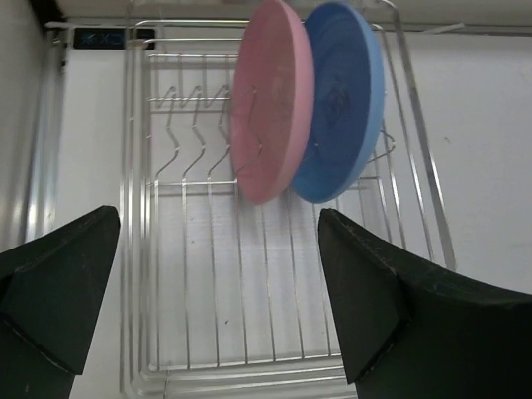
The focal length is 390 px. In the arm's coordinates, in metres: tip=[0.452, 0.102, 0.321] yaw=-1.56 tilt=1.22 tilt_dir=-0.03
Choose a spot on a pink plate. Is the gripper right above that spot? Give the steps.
Pink plate: at (273, 84)
Where the gripper would land: (196, 277)
Error right in the image ≈ 0.064 m
Error up in the image ≈ 0.172 m
Image right, in the arm's axes = (cos(yaw), sin(yaw)) = (cos(-1.56), sin(-1.56)) = (0.011, -1.000)
Image up, in the arm's axes = (-sin(yaw), cos(yaw)) = (1.000, 0.011)
Move = error right × image right + error up × image up = 0.064 × (0.011, -1.000) + 0.172 × (1.000, 0.011) = (0.173, -0.062) m
Target = tip + move = (0.452, 0.102) + (0.173, -0.062) = (0.625, 0.040) m
Length of the move = √(0.173² + (-0.062)²) = 0.184 m
Lined up (within 0.02 m)? 0.184 ≥ 0.02, so no
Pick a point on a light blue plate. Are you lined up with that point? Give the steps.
Light blue plate: at (346, 48)
Where the gripper would land: (196, 277)
Error right in the image ≈ 0.125 m
Error up in the image ≈ 0.193 m
Image right, in the arm's axes = (cos(yaw), sin(yaw)) = (cos(-1.56), sin(-1.56)) = (0.011, -1.000)
Image up, in the arm's axes = (-sin(yaw), cos(yaw)) = (1.000, 0.011)
Move = error right × image right + error up × image up = 0.125 × (0.011, -1.000) + 0.193 × (1.000, 0.011) = (0.194, -0.123) m
Target = tip + move = (0.452, 0.102) + (0.194, -0.123) = (0.646, -0.021) m
Length of the move = √(0.194² + (-0.123)²) = 0.230 m
Lined up (within 0.02 m)? 0.230 ≥ 0.02, so no
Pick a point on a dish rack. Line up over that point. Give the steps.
Dish rack: at (227, 323)
Where the gripper would land: (196, 277)
Error right in the image ≈ 0.035 m
Error up in the image ≈ -0.047 m
Image right, in the arm's axes = (cos(yaw), sin(yaw)) = (cos(-1.56), sin(-1.56)) = (0.011, -1.000)
Image up, in the arm's axes = (-sin(yaw), cos(yaw)) = (1.000, 0.011)
Move = error right × image right + error up × image up = 0.035 × (0.011, -1.000) + (-0.047) × (1.000, 0.011) = (-0.047, -0.036) m
Target = tip + move = (0.452, 0.102) + (-0.047, -0.036) = (0.405, 0.066) m
Length of the move = √((-0.047)² + (-0.036)²) = 0.059 m
Lined up to begin with (within 0.02 m)? 0.059 ≥ 0.02, so no
